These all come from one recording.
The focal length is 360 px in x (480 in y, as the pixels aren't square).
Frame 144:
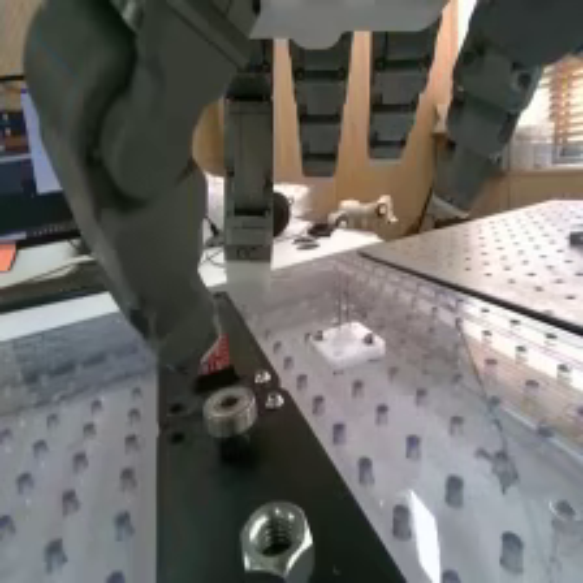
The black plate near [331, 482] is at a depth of 0.13 metres.
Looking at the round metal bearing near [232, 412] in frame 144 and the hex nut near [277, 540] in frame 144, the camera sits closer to the hex nut.
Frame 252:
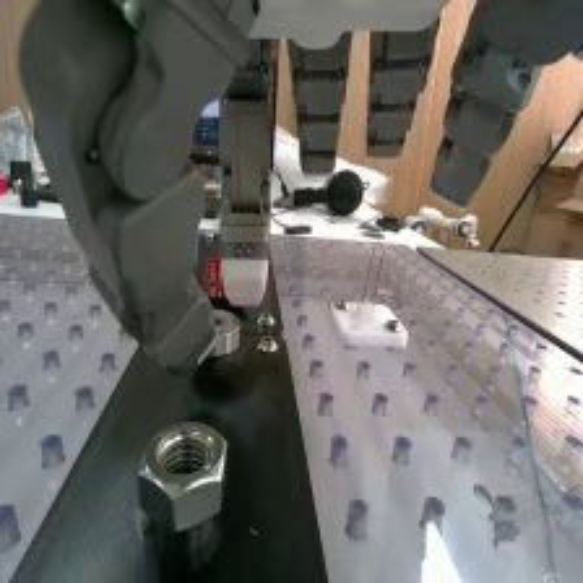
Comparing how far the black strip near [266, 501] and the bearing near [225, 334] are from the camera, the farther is the bearing.
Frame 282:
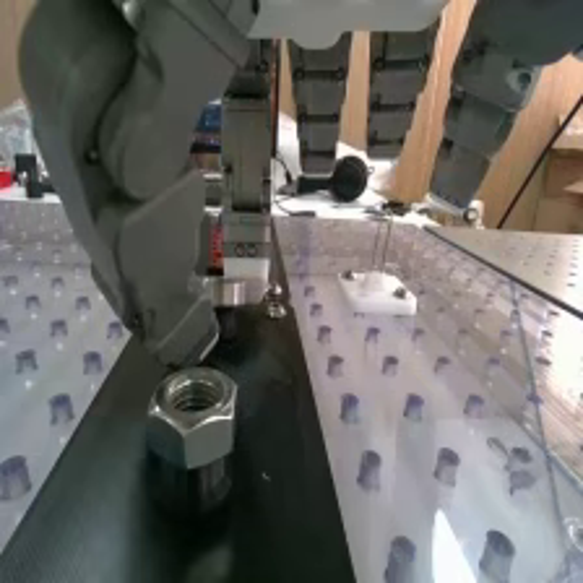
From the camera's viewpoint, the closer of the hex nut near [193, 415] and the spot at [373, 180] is the hex nut near [193, 415].
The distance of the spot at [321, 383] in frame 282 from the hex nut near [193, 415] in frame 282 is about 0.07 metres.
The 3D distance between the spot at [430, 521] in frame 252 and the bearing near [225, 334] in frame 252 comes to 0.08 metres.
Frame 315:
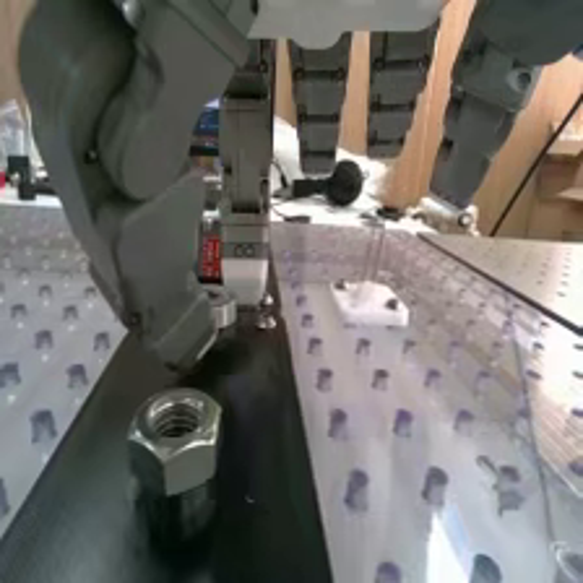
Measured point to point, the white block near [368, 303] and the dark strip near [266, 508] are 0.13 metres apart.
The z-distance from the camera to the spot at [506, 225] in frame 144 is 0.49 metres.
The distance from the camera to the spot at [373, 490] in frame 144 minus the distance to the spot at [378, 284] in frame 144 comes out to -0.21 metres.
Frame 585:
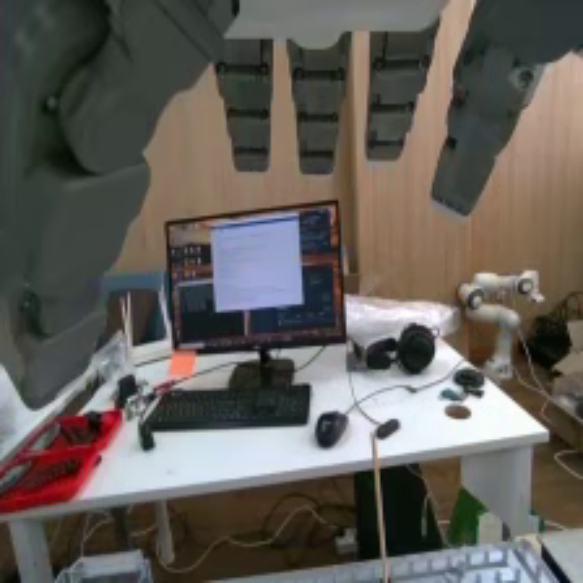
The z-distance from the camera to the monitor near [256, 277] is 1.05 metres.
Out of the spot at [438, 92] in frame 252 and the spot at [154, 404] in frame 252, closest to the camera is the spot at [154, 404] in frame 252.
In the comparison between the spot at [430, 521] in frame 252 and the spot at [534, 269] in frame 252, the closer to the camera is the spot at [430, 521] in frame 252.
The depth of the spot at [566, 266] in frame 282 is 0.32 metres.
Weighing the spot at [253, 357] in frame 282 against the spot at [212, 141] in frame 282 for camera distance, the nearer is the spot at [253, 357] in frame 282.
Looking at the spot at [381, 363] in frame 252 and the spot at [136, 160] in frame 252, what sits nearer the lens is the spot at [136, 160] in frame 252.
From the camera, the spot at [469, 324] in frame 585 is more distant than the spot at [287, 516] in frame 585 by 1.06 metres.
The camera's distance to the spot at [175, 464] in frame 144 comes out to 0.15 metres.
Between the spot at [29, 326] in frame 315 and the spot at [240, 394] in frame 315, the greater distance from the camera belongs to the spot at [29, 326] in frame 315.
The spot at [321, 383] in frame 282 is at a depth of 0.14 metres.
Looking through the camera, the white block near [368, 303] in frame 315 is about 0.20 metres away.
